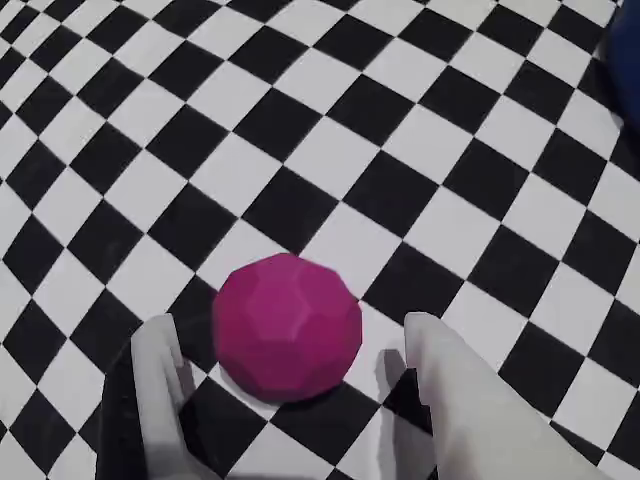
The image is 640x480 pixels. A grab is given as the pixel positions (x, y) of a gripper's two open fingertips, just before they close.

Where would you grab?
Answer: [[195, 396], [391, 281]]

